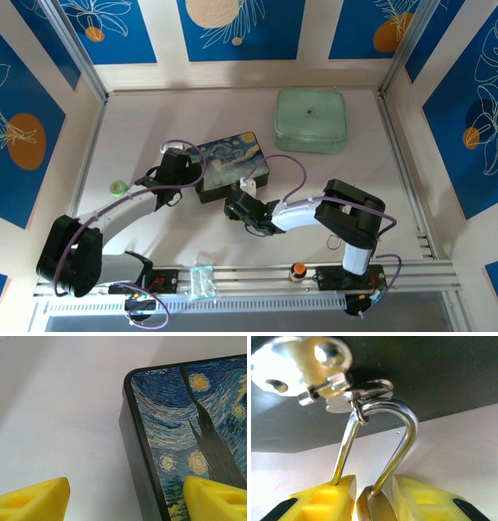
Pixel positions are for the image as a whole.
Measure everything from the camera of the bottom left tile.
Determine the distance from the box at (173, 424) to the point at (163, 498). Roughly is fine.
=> Somewhere around 49 millimetres.
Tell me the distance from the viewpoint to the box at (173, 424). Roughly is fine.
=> 106 millimetres.
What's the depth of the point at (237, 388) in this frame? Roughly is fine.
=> The camera is 120 millimetres from the point at (237, 388).
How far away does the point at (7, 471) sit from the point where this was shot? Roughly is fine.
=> About 162 millimetres from the camera.
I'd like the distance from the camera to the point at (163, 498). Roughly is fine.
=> 90 millimetres from the camera.
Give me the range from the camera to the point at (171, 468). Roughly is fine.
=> Around 96 millimetres.
